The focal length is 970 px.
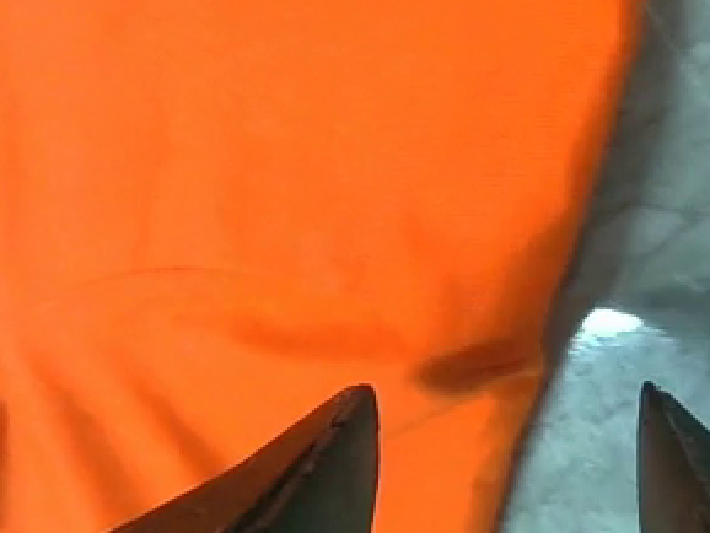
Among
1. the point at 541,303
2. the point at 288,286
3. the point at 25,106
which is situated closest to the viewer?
the point at 541,303

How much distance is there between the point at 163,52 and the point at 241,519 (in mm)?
120

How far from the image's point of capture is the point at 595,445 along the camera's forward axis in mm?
169

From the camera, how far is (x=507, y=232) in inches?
6.33

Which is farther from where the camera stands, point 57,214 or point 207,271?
point 57,214

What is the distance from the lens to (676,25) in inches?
5.35

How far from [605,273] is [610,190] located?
15 mm

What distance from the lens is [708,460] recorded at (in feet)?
0.339

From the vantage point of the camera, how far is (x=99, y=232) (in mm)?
225

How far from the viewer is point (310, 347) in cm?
19.6

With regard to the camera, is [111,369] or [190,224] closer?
[190,224]

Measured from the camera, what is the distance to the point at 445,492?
0.189 m

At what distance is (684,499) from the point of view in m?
0.095

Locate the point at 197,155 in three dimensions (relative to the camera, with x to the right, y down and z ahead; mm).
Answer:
(-30, -21, 196)

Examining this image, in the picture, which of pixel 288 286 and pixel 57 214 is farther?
pixel 57 214

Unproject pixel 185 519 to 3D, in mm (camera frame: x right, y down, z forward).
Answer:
(-16, 24, 96)

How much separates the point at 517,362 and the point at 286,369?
0.053 m

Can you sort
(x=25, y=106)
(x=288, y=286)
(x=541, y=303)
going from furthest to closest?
(x=25, y=106) > (x=288, y=286) > (x=541, y=303)

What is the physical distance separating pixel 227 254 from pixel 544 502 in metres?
0.080

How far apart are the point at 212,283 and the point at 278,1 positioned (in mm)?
63

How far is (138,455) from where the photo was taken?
0.245m

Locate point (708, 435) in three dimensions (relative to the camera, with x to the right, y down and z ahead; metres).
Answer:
(0.043, 0.021, 0.113)

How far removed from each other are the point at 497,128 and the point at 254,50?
0.050m
